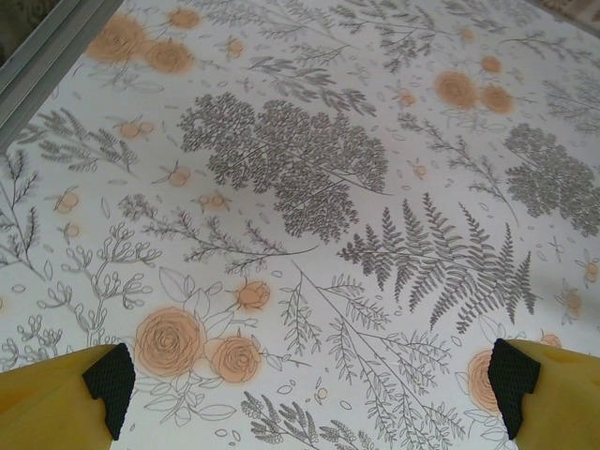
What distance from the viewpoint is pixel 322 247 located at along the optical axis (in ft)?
0.830

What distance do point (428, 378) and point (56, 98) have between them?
313 millimetres

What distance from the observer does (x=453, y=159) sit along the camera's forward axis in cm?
29.9

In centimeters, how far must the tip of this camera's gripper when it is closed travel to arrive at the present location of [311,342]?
14.4

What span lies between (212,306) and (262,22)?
0.757 feet

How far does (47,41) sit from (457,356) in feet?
1.190

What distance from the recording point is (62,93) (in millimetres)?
246

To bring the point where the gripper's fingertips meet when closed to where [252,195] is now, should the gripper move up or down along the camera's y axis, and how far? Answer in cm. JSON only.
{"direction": "up", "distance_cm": 5.5}

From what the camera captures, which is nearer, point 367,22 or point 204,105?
point 204,105

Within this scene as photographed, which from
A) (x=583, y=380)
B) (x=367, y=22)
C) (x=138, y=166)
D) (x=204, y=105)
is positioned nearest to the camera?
(x=583, y=380)

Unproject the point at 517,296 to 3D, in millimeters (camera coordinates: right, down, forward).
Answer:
(162, 54, 274)

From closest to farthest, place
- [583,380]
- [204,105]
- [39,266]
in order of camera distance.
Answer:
[583,380], [39,266], [204,105]

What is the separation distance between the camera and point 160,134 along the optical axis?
252 mm

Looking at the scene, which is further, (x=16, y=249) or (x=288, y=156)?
(x=288, y=156)

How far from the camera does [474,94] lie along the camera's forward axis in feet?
1.071

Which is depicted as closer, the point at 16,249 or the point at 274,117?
the point at 16,249

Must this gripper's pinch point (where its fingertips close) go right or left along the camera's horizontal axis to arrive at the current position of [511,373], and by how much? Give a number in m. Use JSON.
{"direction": "right", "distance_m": 0.047}

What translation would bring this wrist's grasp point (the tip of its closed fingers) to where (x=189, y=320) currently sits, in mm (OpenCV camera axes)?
(-71, 23, 127)

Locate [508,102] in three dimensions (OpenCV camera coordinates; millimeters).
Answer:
(189, -113, 332)

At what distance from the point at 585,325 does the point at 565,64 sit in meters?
0.260

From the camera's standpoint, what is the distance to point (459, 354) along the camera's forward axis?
0.251m

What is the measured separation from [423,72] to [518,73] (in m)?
0.105

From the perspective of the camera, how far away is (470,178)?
29.7 cm

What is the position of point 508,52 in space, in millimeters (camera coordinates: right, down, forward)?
(200, -168, 352)

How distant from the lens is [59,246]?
21.8cm

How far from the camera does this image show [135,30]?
273mm

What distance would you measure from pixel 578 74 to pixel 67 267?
47.8 centimetres
